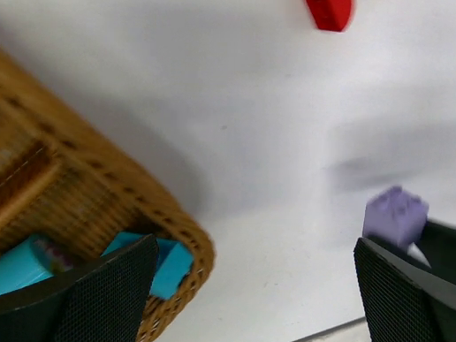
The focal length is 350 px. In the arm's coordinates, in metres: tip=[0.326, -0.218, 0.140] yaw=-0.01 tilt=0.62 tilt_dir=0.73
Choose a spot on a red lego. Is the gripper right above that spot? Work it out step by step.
Red lego: at (326, 3)
Where the gripper would land: (178, 149)
Error right in the picture ~ 0.103 m
Error up in the picture ~ 0.096 m
Picture right, in the arm's axes = (cos(yaw), sin(yaw)) = (cos(-0.01), sin(-0.01)) = (1.000, -0.010)
Picture up, in the arm's axes = (-sin(yaw), cos(yaw)) = (0.010, 1.000)
Move = error right * picture right + error up * picture up = 0.103 * (1.000, -0.010) + 0.096 * (0.010, 1.000) = (0.104, 0.095) m
Target = tip + move = (0.326, -0.218) + (0.104, 0.095) = (0.430, -0.123) m
Distance to move = sqrt(0.104**2 + 0.095**2) = 0.141 m
Lined up (within 0.02 m)? 0.141 >= 0.02, so no
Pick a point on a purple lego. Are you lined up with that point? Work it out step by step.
Purple lego: at (395, 216)
Where the gripper would land: (178, 149)
Error right in the picture ~ 0.124 m
Error up in the picture ~ -0.036 m
Picture right, in the arm's axes = (cos(yaw), sin(yaw)) = (cos(-0.01), sin(-0.01)) = (1.000, -0.010)
Picture up, in the arm's axes = (-sin(yaw), cos(yaw)) = (0.010, 1.000)
Move = error right * picture right + error up * picture up = 0.124 * (1.000, -0.010) + (-0.036) * (0.010, 1.000) = (0.124, -0.037) m
Target = tip + move = (0.326, -0.218) + (0.124, -0.037) = (0.450, -0.255) m
Distance to move = sqrt(0.124**2 + (-0.037)**2) = 0.129 m
Lined up (within 0.02 m)? 0.129 >= 0.02, so no
